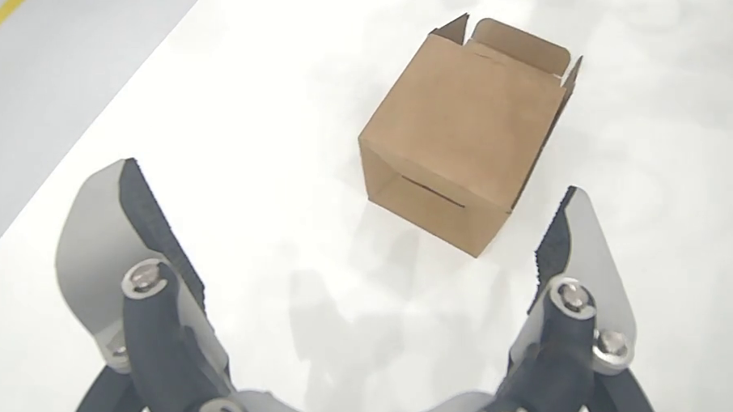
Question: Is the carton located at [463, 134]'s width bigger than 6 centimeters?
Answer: yep

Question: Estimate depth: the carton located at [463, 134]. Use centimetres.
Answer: 18.9

